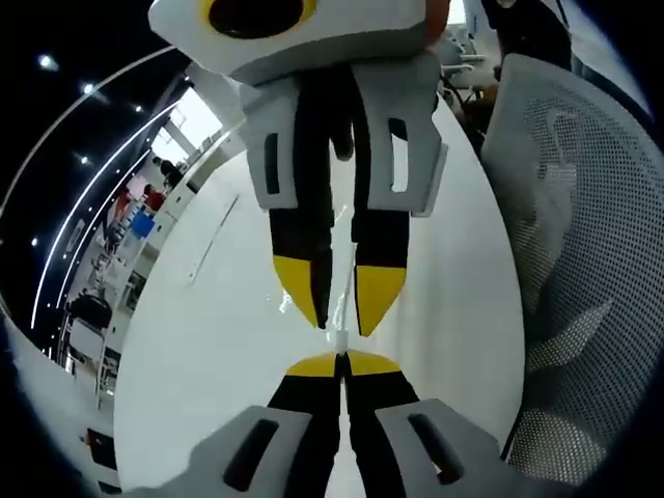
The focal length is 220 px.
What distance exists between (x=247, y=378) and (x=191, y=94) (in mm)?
5201

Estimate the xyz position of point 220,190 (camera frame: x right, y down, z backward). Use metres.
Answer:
(-0.461, -0.237, -0.751)

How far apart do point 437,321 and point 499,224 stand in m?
0.125

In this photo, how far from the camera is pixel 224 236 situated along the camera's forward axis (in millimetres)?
476

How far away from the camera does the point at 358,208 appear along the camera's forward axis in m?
0.089

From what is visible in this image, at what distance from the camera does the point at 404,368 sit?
16.3 centimetres

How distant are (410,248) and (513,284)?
11.7 cm

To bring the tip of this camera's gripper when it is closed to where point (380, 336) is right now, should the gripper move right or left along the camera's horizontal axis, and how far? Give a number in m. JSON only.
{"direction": "right", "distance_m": 0.041}

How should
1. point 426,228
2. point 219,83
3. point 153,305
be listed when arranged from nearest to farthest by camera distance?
point 426,228, point 153,305, point 219,83

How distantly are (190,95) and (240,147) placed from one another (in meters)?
2.390

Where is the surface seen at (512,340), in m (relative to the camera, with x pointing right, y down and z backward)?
(0.143, 0.074, -0.127)

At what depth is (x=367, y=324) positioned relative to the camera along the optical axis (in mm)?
111

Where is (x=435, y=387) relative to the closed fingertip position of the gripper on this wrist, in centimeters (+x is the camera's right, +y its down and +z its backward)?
(8.1, 6.0, -1.6)

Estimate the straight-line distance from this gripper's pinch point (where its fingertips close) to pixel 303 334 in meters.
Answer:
0.119

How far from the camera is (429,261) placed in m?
0.209

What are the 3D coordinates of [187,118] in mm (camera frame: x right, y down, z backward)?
(-3454, -3022, -3442)

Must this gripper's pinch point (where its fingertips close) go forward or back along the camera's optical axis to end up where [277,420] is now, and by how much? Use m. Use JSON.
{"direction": "back", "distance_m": 0.074}

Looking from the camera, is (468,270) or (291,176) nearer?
(291,176)

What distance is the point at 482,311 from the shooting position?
15.6 centimetres

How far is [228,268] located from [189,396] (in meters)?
0.259

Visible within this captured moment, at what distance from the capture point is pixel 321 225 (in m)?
0.103

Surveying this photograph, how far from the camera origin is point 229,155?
2.584 metres

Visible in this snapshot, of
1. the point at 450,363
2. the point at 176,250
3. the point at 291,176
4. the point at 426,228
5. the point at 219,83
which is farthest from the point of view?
the point at 219,83

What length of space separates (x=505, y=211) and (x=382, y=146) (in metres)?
0.217

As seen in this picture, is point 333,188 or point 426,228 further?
point 333,188

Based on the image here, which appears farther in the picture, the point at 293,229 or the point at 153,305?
the point at 153,305

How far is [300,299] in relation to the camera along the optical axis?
0.377 feet
